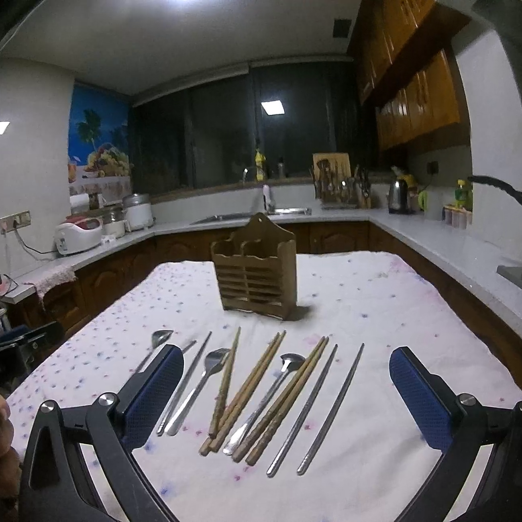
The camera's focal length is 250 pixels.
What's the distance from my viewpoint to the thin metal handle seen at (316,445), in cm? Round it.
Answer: Estimated at 19cm.
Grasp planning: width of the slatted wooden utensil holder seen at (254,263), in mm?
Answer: 149mm, roughly.
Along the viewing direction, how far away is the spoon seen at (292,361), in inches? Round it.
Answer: The spoon seen at (292,361) sits about 12in away.
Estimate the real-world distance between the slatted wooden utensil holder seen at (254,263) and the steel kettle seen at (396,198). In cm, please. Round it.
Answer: Around 122cm, point to point.
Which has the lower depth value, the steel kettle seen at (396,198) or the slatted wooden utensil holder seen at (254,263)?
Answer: The slatted wooden utensil holder, it seems.
